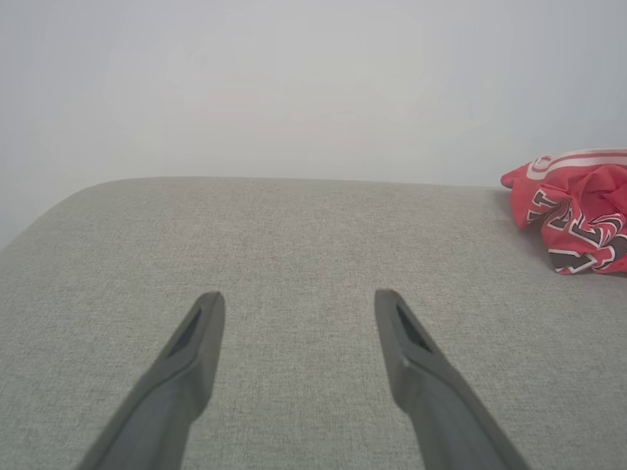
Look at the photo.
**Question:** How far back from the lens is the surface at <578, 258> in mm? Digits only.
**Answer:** 311

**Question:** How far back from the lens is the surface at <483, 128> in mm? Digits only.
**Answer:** 669

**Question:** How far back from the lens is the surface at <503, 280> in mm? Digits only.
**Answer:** 310

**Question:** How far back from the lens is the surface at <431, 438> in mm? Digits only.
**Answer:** 70

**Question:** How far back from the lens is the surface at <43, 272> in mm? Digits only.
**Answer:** 325

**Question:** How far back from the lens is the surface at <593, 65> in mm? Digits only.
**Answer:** 621

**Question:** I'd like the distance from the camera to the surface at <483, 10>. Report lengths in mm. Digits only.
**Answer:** 574

